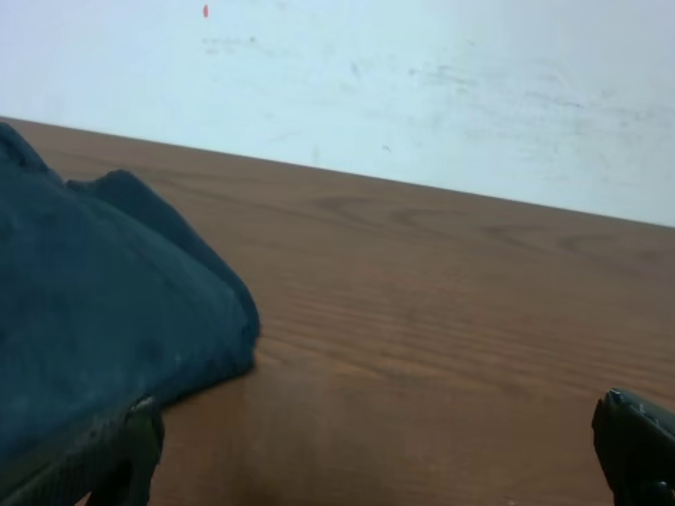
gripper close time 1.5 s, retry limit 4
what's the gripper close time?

1.5 s

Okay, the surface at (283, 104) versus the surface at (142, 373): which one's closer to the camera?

the surface at (142, 373)

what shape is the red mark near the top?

small upright oval

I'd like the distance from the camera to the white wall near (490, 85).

526 mm

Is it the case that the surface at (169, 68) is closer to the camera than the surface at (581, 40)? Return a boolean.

false

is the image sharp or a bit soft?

It's a bit soft, with the wood grain and fabric texture looking slightly blurred.

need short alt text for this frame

Dark blue cloth on a brown wooden surface in front of a scuffed white wall, with gripper tips at the bottom corners.

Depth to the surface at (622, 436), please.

82 mm

